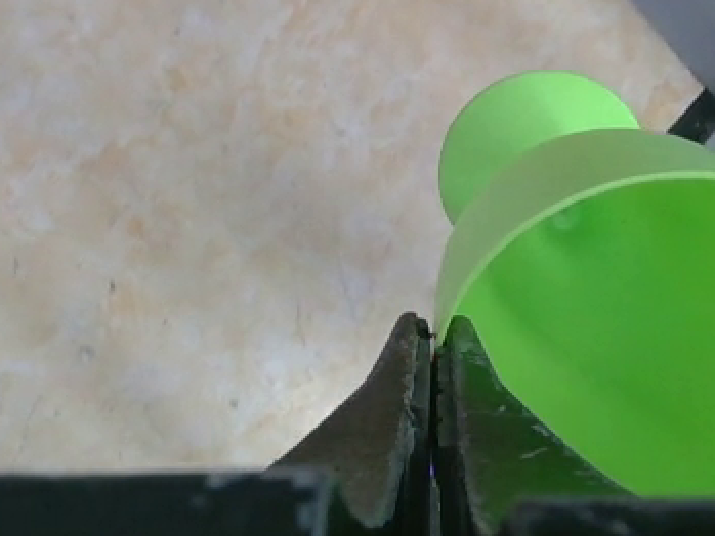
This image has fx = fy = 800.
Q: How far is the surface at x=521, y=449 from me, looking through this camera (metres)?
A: 0.086
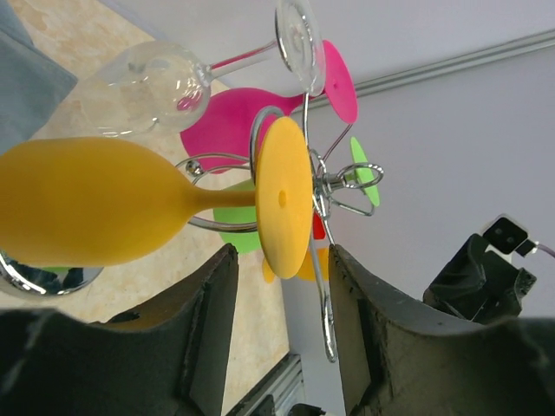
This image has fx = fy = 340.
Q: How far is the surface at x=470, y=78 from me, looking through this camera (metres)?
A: 0.846
